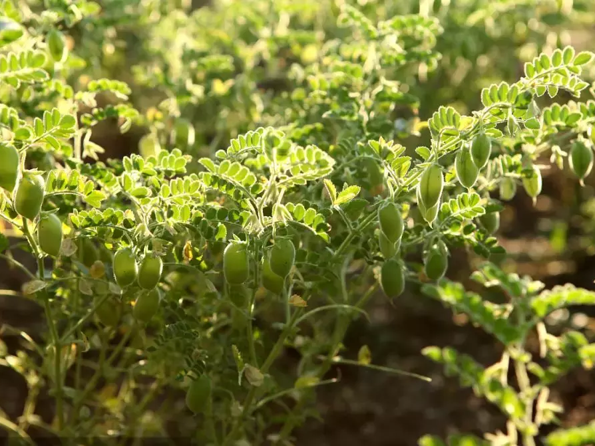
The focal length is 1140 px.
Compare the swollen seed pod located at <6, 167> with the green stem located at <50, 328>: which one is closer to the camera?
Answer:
the swollen seed pod
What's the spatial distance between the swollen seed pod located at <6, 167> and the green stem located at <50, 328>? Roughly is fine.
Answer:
13 centimetres
